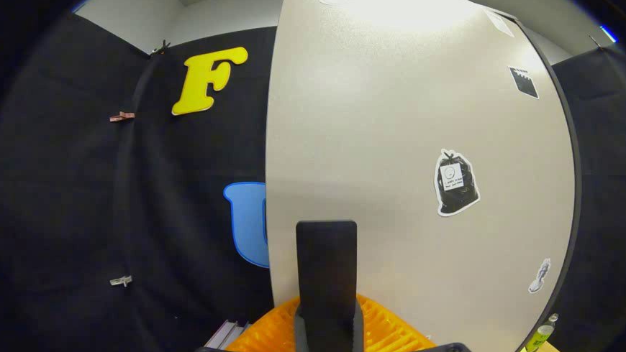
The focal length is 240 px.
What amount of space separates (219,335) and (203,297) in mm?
341

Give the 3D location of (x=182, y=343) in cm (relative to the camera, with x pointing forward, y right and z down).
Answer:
(53.8, -50.1, 66.8)

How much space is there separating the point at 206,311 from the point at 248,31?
113.9cm

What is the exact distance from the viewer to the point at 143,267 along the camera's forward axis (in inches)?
24.47

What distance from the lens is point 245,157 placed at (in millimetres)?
656

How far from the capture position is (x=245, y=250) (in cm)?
63.2

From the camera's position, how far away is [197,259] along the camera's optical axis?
63.0 cm

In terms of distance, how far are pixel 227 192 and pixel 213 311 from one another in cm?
46.3

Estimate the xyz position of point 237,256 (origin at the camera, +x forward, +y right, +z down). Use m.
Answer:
(0.632, -0.226, 0.267)

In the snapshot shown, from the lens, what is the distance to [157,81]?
0.70 metres

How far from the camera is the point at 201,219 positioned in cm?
64.6

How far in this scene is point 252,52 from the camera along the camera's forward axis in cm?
68.7

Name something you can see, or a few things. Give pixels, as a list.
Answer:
- black upright handle [326, 273]
- small bottle [542, 336]
- white shoe cabinet door [398, 144]

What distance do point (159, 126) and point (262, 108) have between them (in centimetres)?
38.4

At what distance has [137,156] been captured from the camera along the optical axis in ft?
2.19
